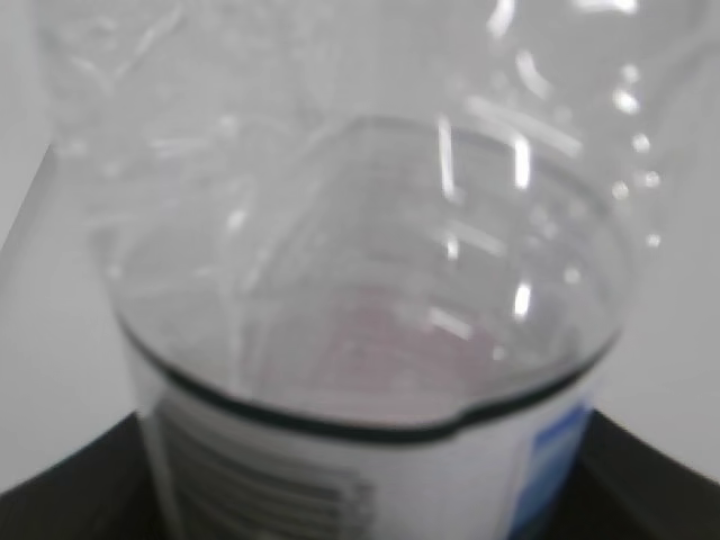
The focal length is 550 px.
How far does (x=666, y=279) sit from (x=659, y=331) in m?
0.036

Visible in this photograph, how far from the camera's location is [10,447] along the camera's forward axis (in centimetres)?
36.5

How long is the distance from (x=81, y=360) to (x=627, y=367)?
36.1cm

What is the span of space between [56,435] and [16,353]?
0.070 m

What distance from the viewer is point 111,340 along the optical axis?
0.395 meters

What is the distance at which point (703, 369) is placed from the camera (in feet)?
1.082

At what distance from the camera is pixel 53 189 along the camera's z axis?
0.448m

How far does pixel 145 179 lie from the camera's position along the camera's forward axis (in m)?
0.410

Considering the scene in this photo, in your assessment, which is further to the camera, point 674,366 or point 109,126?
point 109,126

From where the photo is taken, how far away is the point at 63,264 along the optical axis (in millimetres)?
421

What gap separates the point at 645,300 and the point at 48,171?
1.487ft

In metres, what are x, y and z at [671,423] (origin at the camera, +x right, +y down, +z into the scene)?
(0.176, 0.099, 0.317)

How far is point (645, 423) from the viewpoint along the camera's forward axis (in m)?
0.319

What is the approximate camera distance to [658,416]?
319 mm

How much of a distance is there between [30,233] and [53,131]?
0.083 meters

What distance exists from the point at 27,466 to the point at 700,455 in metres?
0.408

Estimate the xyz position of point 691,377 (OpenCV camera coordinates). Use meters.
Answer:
(0.194, 0.075, 0.328)

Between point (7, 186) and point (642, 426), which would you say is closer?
point (642, 426)

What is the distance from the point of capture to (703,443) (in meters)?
0.311

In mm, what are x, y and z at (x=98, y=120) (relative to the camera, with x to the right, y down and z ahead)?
(-199, -97, 419)
